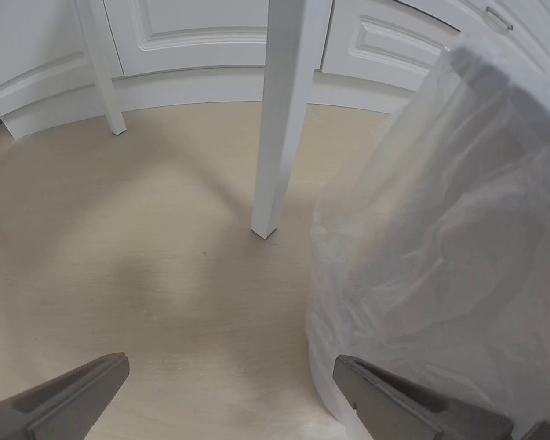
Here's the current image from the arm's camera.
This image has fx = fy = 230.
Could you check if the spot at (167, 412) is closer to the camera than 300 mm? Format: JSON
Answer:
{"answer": true}
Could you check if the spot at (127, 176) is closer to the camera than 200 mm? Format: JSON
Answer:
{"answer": false}
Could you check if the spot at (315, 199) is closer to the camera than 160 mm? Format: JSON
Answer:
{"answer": false}
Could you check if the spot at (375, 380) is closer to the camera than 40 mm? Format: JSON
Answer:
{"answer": false}
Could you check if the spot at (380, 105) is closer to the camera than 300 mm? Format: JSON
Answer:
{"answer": false}
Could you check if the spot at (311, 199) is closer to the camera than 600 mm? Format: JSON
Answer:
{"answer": true}
